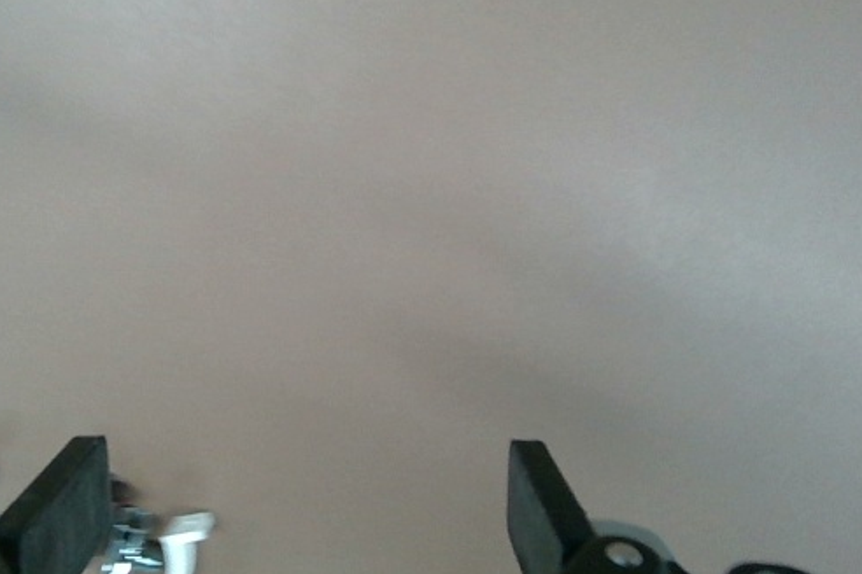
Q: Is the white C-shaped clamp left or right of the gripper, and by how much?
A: left: 0.105 meters
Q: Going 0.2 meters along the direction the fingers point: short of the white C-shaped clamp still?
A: yes
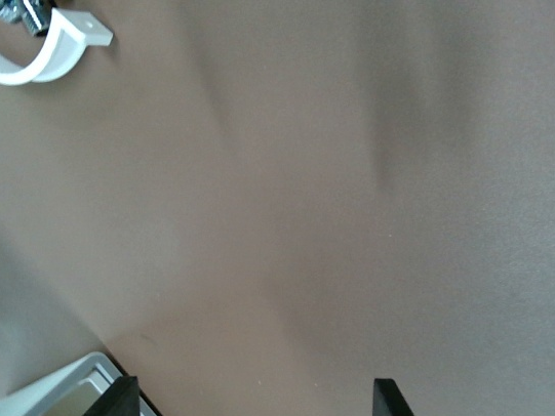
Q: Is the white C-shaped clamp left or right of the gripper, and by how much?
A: left: 0.114 meters
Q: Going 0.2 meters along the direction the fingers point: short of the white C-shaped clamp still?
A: no
